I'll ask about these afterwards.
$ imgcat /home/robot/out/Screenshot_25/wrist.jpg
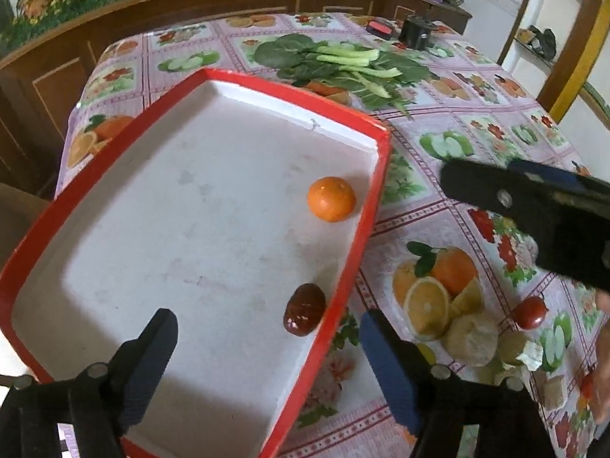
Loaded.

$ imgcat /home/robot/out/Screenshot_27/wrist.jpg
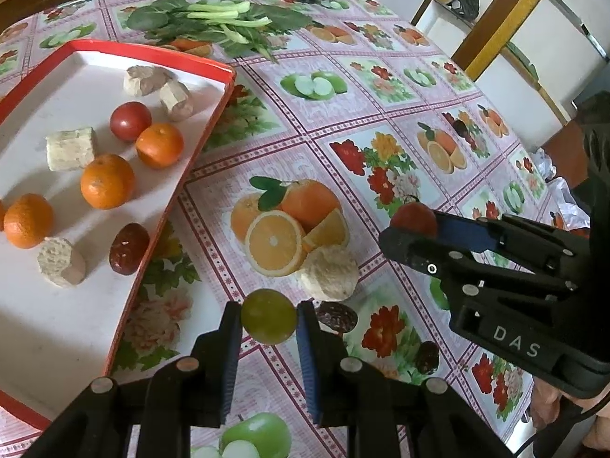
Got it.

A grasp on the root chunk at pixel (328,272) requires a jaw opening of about 3.7 cm.
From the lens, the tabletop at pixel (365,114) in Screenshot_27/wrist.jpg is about 27.8 cm away.
